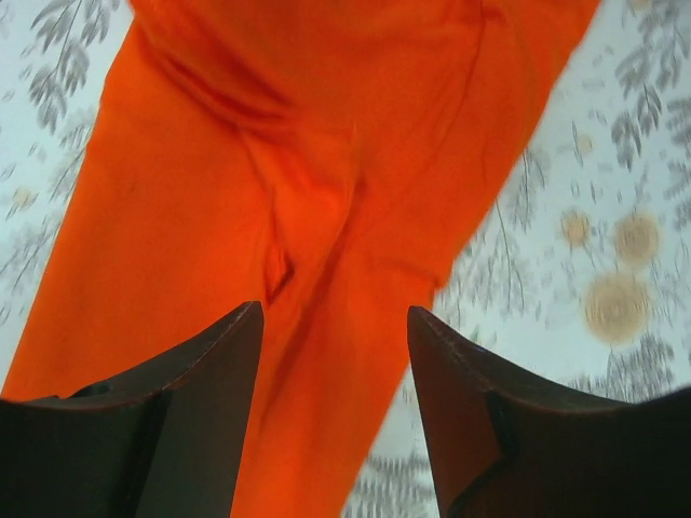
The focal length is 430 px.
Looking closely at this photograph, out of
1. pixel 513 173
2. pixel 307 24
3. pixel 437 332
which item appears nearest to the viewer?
pixel 437 332

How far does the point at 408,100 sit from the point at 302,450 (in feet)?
0.652

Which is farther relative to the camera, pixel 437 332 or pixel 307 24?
pixel 307 24

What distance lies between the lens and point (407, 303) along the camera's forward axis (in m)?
0.230

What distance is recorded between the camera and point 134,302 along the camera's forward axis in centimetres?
22.5

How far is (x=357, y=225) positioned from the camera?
22.0 centimetres

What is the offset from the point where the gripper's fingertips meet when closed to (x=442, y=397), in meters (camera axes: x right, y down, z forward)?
(0.026, 0.014, -0.049)

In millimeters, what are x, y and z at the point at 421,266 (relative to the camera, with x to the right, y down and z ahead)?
(44, 2, 222)

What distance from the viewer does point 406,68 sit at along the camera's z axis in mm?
222

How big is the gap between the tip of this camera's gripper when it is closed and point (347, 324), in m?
0.084

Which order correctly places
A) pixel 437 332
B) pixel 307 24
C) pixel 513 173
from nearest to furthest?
1. pixel 437 332
2. pixel 307 24
3. pixel 513 173

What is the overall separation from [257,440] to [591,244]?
0.727 feet

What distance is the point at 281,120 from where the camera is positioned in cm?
21.5

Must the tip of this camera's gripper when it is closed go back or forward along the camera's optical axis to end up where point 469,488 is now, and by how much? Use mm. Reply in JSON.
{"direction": "back", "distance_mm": 69}

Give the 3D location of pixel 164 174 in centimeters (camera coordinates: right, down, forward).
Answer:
(-9.0, -4.7, 22.1)

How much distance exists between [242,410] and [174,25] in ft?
0.629

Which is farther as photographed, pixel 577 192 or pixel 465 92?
pixel 577 192

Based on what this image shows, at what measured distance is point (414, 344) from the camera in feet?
0.442

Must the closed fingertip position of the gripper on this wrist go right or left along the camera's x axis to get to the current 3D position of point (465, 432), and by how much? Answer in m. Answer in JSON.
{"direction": "right", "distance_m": 0.027}

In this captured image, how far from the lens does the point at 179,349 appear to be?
0.100m

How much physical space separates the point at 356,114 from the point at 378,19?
5.1cm

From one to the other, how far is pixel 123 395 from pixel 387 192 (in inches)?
6.73

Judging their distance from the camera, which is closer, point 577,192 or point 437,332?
point 437,332

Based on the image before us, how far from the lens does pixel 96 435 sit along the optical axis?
4.9 cm

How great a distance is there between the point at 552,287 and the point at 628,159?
87mm

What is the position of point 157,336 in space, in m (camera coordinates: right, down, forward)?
(-0.097, 0.039, 0.227)

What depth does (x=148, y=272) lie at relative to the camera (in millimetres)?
224
